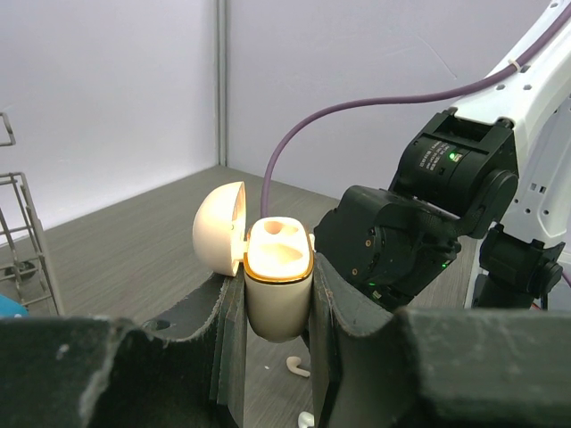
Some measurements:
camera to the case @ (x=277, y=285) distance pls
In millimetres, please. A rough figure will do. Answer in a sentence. It's 103 mm away.
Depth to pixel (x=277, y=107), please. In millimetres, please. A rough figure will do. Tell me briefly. Maybe 907 mm.
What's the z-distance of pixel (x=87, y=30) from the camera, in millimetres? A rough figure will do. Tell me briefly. Close to 639 mm.
